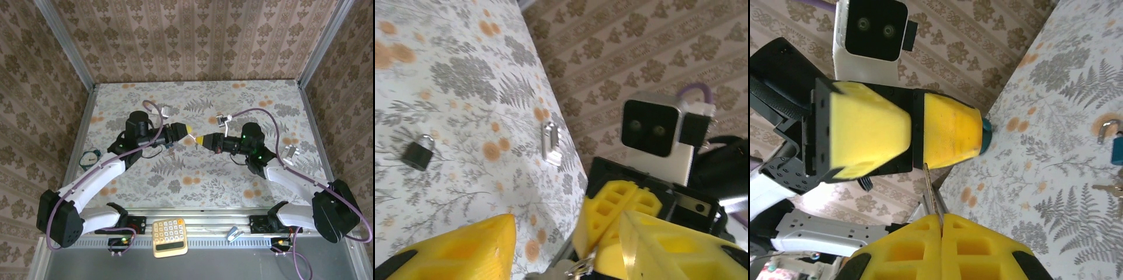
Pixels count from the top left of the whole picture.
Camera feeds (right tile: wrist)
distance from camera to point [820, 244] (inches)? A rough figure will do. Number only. 15
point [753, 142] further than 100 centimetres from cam no
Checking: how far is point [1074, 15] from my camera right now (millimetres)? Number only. 531
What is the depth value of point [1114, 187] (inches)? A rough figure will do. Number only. 11
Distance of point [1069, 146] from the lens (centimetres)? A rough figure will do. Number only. 37
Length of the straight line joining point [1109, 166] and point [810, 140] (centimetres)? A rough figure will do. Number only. 35
